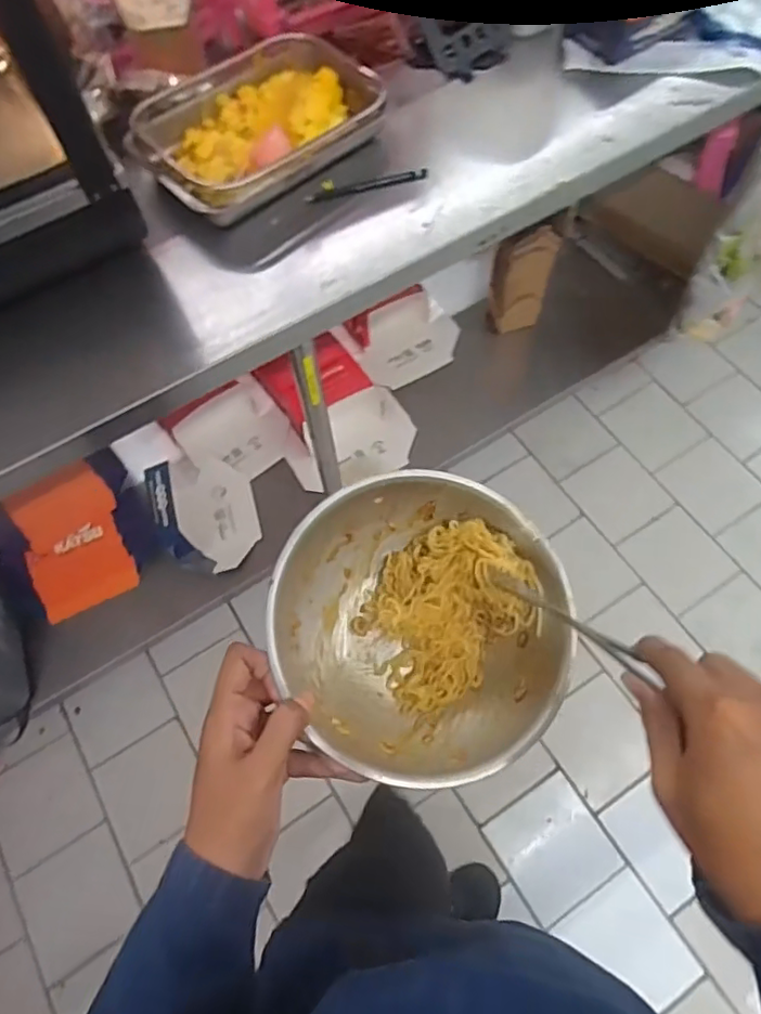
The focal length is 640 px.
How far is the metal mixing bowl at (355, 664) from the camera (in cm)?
43.4
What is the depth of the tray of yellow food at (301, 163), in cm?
84.4
